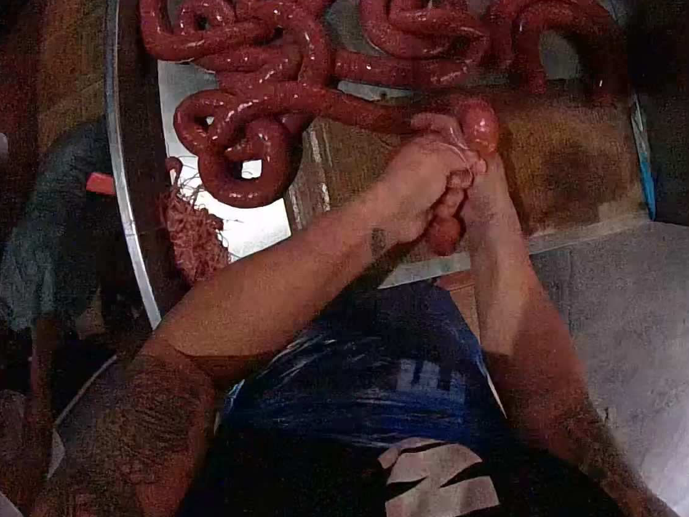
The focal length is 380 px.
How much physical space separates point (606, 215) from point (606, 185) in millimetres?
51

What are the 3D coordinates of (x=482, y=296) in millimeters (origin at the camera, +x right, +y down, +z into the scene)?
(150, 42, 393)

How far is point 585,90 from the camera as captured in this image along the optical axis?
462 millimetres

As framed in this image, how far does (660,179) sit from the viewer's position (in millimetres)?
489

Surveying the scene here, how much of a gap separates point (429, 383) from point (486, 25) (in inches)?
19.26

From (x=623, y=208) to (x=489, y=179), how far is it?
1.103ft

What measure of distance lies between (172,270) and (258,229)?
0.14m

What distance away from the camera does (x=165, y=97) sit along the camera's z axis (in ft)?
1.61

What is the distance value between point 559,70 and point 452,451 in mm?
545

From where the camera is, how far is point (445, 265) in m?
0.53

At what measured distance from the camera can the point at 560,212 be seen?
1.673 feet

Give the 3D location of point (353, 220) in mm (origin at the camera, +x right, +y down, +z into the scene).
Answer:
(8, -32, 321)

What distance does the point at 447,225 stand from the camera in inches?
15.14

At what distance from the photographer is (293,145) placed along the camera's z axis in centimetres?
49.2

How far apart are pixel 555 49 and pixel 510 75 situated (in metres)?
0.10

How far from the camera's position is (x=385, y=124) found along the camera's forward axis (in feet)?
1.57

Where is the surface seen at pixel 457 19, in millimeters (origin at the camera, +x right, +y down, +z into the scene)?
(149, -348, 449)

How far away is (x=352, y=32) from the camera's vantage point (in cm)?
45.6
